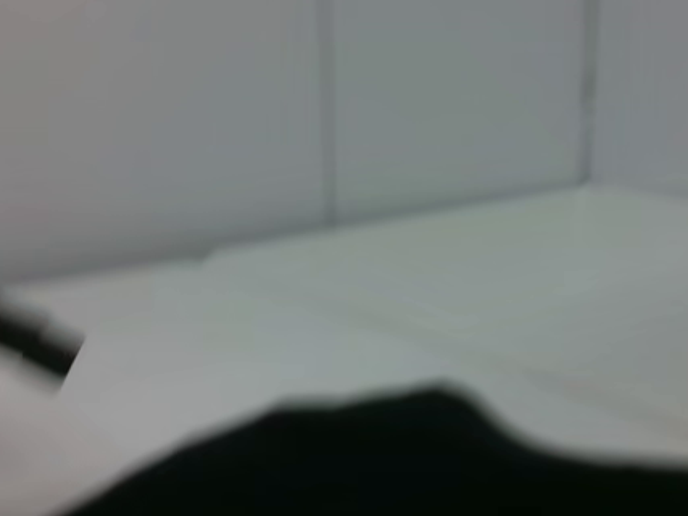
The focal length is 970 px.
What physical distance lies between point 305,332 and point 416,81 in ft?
1.637

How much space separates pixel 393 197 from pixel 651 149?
13.69 inches

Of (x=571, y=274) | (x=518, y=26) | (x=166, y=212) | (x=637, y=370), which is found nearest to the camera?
(x=637, y=370)

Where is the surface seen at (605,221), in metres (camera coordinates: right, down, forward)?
(0.273, -0.038, 1.016)

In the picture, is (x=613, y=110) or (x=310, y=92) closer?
(x=310, y=92)

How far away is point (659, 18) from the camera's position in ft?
3.778

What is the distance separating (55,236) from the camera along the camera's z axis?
87.6 cm

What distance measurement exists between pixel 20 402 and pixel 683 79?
34.91 inches

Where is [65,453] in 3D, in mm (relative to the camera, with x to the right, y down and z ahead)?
(-132, 93, 472)

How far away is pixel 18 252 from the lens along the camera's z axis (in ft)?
2.822

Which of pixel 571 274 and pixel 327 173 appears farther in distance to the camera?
pixel 327 173

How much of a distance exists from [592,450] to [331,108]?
61.2 cm

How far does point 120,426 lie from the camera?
50.2cm

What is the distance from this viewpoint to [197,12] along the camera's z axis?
90.4 centimetres

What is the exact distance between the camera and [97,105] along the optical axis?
871mm

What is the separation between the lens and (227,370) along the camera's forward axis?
580 mm

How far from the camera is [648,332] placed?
0.649 meters

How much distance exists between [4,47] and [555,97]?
2.186ft

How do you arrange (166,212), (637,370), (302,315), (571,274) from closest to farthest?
1. (637,370)
2. (302,315)
3. (571,274)
4. (166,212)

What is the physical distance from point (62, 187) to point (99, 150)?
4.6 centimetres

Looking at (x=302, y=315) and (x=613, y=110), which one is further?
(x=613, y=110)

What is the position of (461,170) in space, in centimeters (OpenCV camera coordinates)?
(13.8, -10.3, 114.0)

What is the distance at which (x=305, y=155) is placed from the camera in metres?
1.009
